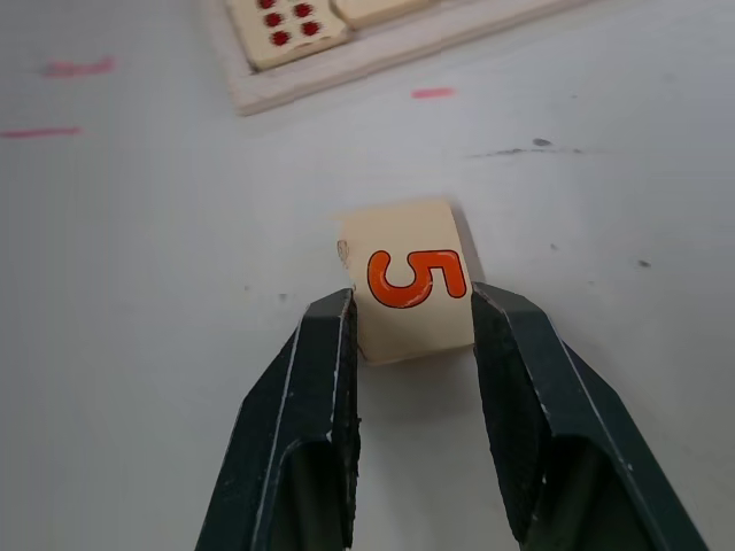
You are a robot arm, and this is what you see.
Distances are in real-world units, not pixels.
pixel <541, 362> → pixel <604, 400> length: 1.0 cm
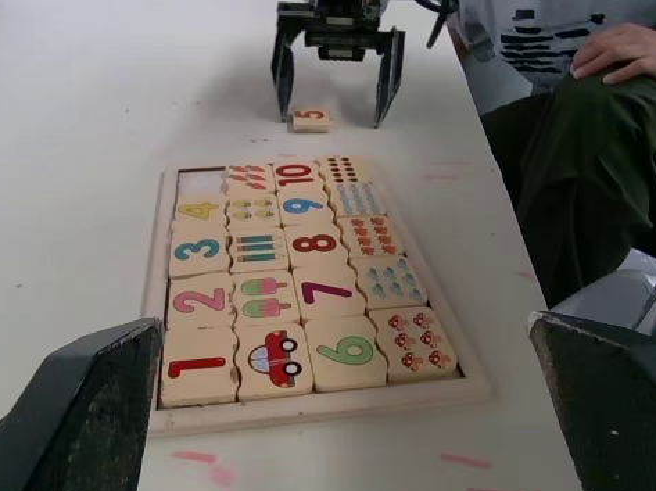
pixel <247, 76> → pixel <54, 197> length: 22.7 cm
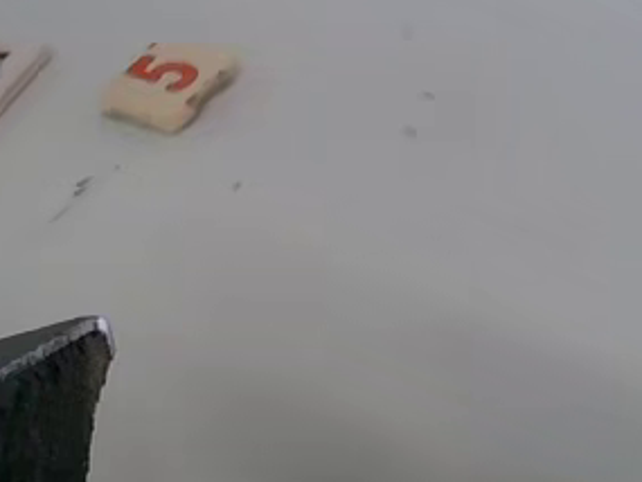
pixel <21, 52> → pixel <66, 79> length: 2.0 cm
